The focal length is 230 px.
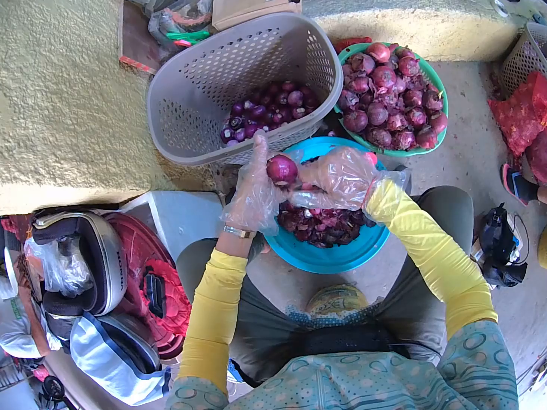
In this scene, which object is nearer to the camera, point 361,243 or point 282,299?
point 361,243

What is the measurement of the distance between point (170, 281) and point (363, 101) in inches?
24.05

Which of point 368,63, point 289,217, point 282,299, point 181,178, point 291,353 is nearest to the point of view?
point 291,353

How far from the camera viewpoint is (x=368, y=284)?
768mm

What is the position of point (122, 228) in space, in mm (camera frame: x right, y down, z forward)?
(-396, 63, 512)

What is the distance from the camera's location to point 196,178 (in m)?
0.753

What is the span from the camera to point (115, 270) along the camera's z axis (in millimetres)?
375

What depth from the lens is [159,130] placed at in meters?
0.497

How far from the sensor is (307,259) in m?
0.663

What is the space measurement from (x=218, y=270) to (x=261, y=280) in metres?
0.577

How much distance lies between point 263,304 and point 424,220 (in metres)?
0.320

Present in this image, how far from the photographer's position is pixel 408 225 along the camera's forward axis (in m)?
0.283

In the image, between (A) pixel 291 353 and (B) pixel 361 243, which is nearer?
(A) pixel 291 353

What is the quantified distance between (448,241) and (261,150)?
30.7 cm

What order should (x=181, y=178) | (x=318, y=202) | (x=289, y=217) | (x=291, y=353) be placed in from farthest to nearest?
(x=289, y=217), (x=181, y=178), (x=291, y=353), (x=318, y=202)

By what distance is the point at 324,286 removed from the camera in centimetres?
83.4

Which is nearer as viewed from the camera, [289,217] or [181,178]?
[181,178]

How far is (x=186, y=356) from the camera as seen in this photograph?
28.9cm

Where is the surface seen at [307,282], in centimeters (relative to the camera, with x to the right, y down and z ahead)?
(12.5, 29.5, 83.7)

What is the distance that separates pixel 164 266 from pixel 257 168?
1.088ft

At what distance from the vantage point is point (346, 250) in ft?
2.322

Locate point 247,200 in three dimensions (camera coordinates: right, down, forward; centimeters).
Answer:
(-3.6, -0.6, 31.4)

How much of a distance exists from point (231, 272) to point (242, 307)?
0.351 ft
